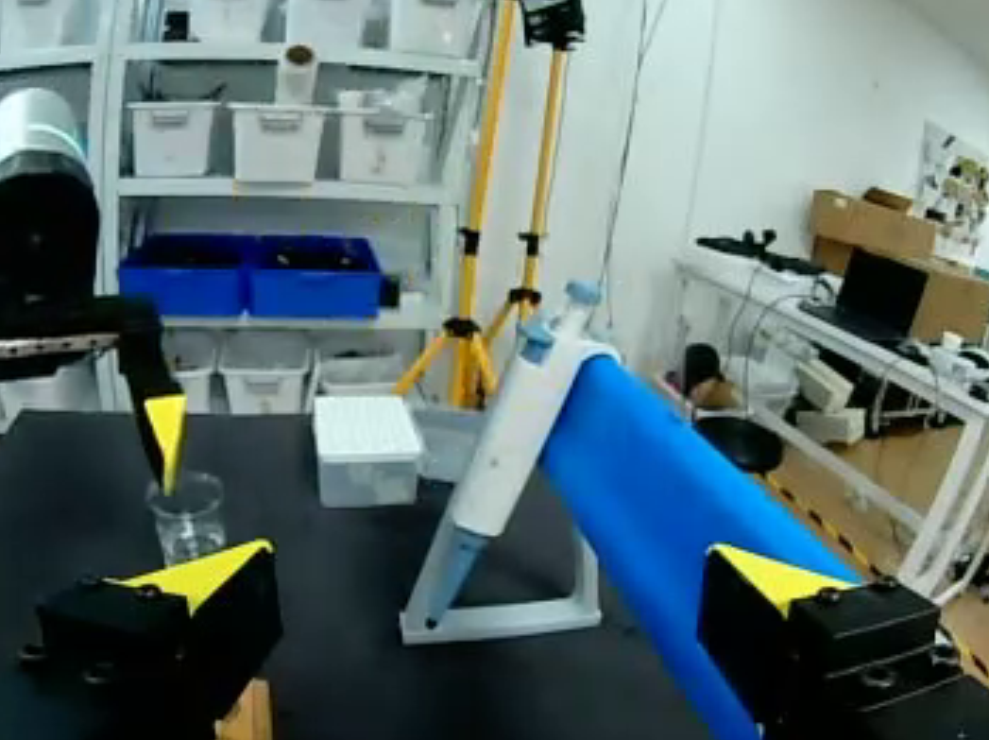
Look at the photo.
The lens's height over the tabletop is 14 inches.
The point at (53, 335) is 11 inches above the tabletop.
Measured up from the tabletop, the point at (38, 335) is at 11 inches.
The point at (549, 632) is 0 inches above the tabletop.
